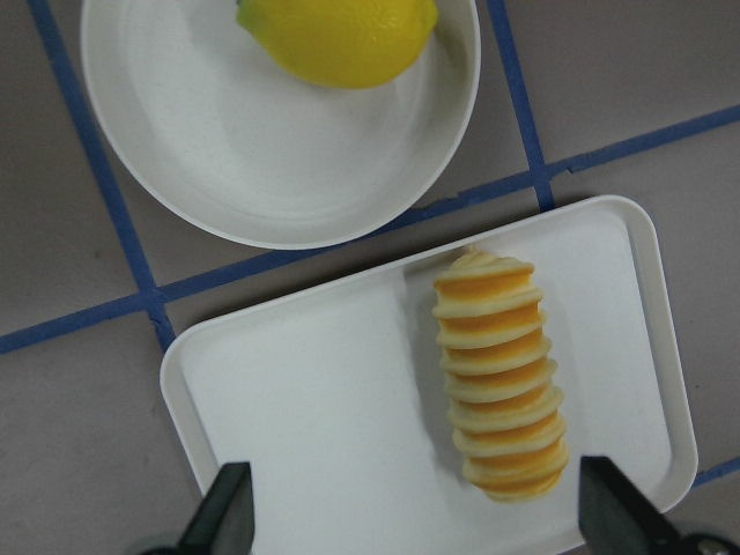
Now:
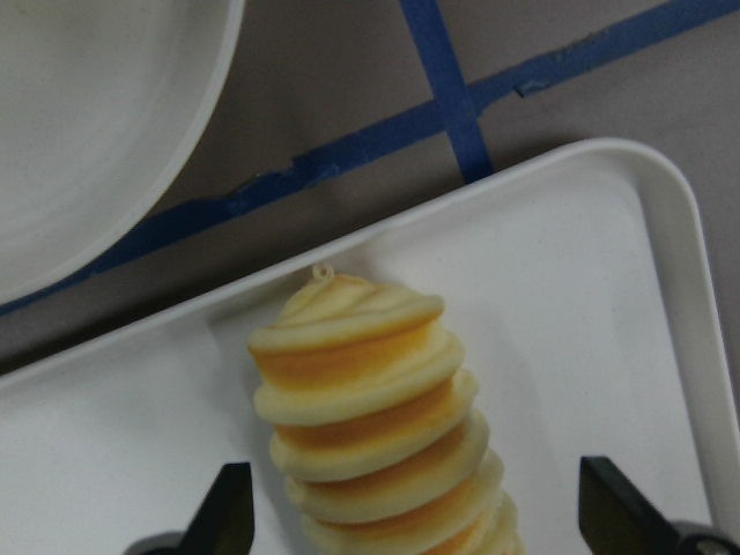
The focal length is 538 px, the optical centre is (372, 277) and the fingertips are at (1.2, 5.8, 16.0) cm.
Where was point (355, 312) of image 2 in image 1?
[497, 263]
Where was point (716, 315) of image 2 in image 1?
[666, 294]
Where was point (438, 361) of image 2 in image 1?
[533, 293]
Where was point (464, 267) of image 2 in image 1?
[537, 256]
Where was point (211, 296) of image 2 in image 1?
[413, 257]
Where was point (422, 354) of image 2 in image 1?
[526, 288]
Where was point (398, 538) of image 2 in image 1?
[509, 386]
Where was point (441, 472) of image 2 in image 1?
[531, 350]
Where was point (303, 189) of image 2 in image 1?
[461, 208]
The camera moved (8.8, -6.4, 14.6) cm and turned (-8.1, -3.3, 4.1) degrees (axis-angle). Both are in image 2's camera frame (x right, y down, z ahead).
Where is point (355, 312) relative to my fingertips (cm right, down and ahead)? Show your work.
Same point in image 1: (497, 263)
Lens distortion: small
Corrected for the turn = (497, 263) rotated by (8.1, 3.3, -4.1) degrees = (528, 175)
Parallax in x = 528 - 355 = 173 px
Pixels from centre = 528 - 372 = 156 px
Depth = (focal length * move right - pixels from centre * move ahead) / parallax = (538 * 8.8 - 156 * 14.6) / 173 = (4734.4 - 2277.6) / 173 = 2456.8 / 173 = 14.2 cm
Right of the camera = (x - centre x) * depth / focal length = (355 - 372) * 14.2 / 538 = -0.4 cm
Down from the camera = (y - centre y) * depth / focal length = (312 - 277) * 14.2 / 538 = 0.9 cm
From the fingertips = (right, down, depth) - fingertips = (-0.4, 0.9, 14.2) - (1.2, 5.8, 16.0) = (-1.6, -4.9, -1.8) cm
Is that point where the fingertips would close? no
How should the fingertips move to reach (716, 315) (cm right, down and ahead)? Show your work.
Same point in image 1: (666, 294)
Lens distortion: small
Corrected for the turn = (666, 294) rotated by (8.1, 3.3, -4.1) degrees = (708, 194)
Parallax in y = 194 - 315 = -121 px
Pixels from centre = 194 - 277 = -83 px
Depth = (focal length * move down - pixels from centre * move ahead) / parallax = (538 * (-6.4) - (-83) * 14.6) / (-121) = (-3443.2 - (-1211.8)) / (-121) = -2231.4 / (-121) = 18.4 cm
Right of the camera = (x - centre x) * depth / focal length = (716 - 372) * 18.4 / 538 = 11.8 cm
Down from the camera = (y - centre y) * depth / focal length = (315 - 277) * 18.4 / 538 = 1.3 cm
From the fingertips = (right, down, depth) - fingertips = (11.8, 1.3, 18.4) - (1.2, 5.8, 16.0) = (10.6, -4.5, 2.4) cm
Is that point where the fingertips would close? no
